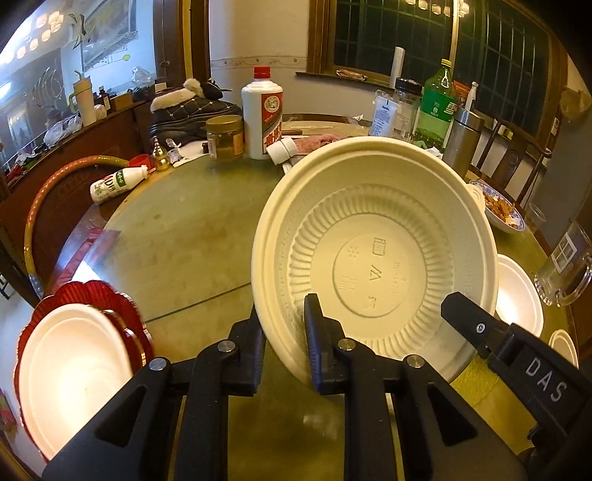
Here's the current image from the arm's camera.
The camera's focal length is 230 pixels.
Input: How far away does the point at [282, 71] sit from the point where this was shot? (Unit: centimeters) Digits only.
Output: 129.3
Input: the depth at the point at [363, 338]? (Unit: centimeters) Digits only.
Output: 13.1
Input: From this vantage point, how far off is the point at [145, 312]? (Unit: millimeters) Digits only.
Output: 224
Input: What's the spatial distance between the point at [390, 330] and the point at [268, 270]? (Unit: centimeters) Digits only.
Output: 9.5
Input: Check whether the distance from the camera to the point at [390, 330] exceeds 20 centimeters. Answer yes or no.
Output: No
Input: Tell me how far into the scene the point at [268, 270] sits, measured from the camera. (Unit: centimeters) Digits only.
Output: 9.9
